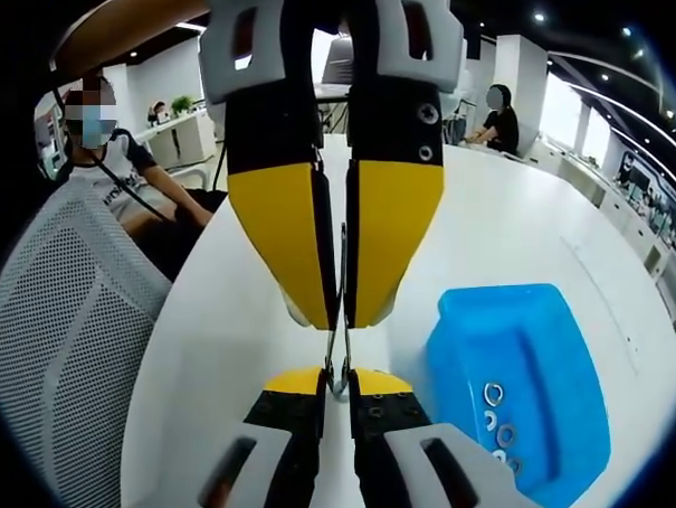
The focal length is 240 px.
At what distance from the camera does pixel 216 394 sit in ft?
0.410

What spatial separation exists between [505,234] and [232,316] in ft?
1.129

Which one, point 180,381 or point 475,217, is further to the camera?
point 475,217

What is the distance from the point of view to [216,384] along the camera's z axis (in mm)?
131

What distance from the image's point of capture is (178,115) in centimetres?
251.0

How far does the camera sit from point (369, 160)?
0.050 m

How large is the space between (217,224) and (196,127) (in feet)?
10.651

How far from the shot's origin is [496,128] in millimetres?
1536

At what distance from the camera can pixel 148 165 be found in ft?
1.933

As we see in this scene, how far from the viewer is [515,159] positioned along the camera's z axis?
59.19 inches

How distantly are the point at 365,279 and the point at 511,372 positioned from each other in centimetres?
17.0

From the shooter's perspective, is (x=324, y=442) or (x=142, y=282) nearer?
(x=324, y=442)

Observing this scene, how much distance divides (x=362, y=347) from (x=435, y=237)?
161 mm

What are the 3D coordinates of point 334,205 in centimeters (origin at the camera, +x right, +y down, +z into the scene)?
(-0.4, -6.4, 30.6)

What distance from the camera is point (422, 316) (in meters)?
0.180

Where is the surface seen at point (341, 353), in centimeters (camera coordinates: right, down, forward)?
(0.2, 6.9, 15.6)

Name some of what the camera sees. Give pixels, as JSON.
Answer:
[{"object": "slim metal tweezers", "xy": [341, 308]}]

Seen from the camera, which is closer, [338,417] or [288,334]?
[338,417]
